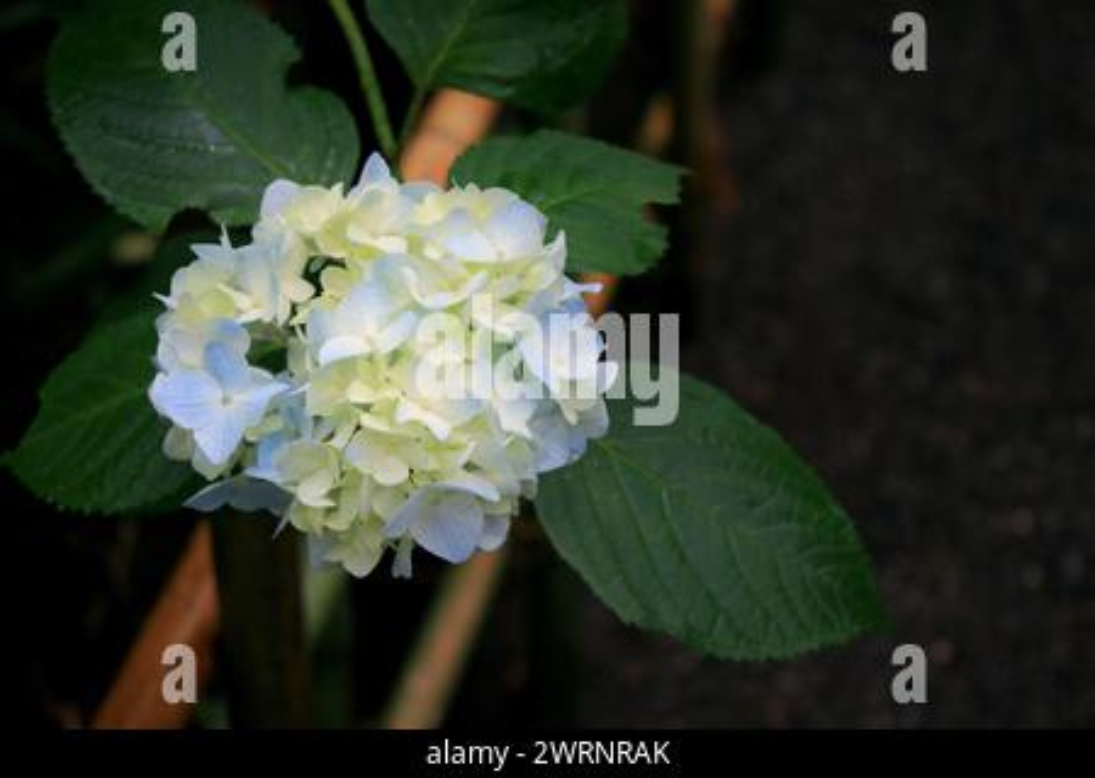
Operator: Using depth, how far is the green leaf @ (711, 533) from the point at (638, 516)?
Robot: 29 millimeters
Operator: Compare the depth of the point at (799, 509) and the point at (458, 244). Which is farther?
Robot: the point at (799, 509)
Operator: What is the distance between the camera and the green leaf @ (711, 533)?
Robot: 886 millimeters
Operator: The point at (638, 516) is how far from the camera?
Robot: 875 millimeters
